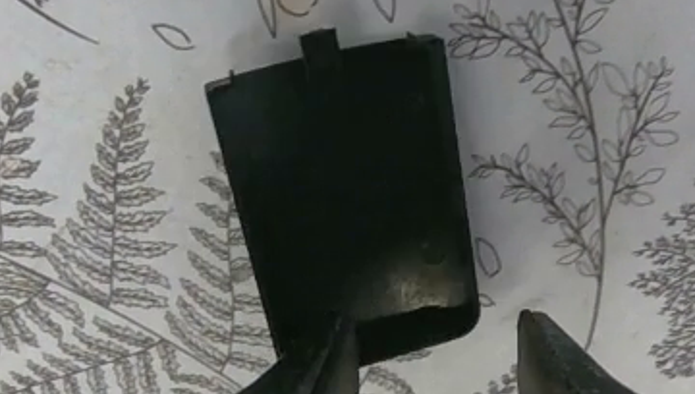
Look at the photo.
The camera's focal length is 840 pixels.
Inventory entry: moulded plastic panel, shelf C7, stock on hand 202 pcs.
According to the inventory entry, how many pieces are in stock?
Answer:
202 pcs
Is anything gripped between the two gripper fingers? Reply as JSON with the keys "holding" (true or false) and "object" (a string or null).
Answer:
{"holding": false, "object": null}
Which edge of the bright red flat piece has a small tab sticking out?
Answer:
The flat piece is black, not red, and its tab sticks out from the top edge.
How far off is the cover at <344, 188> from whoever took this picture?
Answer:
About 140 mm from the camera.
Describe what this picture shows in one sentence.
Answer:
A black, roughly rectangular plastic piece with a small tab lies on a pale surface printed with leaves and ferns, with two dark gripper fingers at the bottom of the view.
